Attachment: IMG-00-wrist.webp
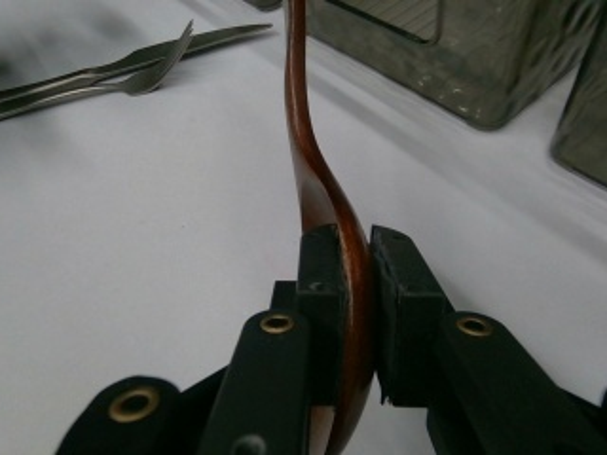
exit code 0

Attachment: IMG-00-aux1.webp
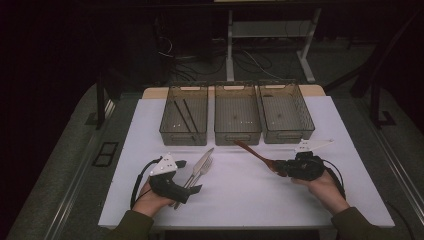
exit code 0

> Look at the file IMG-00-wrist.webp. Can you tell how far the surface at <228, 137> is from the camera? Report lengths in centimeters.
21.9
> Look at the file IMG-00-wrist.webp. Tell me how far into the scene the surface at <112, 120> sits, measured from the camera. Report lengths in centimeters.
24.8
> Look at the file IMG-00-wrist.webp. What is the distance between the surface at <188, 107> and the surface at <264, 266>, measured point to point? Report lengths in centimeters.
12.2
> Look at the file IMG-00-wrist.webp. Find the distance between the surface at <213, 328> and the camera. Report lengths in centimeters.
15.9
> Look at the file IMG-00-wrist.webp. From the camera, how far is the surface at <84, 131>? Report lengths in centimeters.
24.8
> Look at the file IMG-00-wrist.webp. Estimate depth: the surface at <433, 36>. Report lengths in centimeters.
17.4
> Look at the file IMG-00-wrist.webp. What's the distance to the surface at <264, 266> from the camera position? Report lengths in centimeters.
17.0
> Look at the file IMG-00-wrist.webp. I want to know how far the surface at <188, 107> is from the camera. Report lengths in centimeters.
24.0
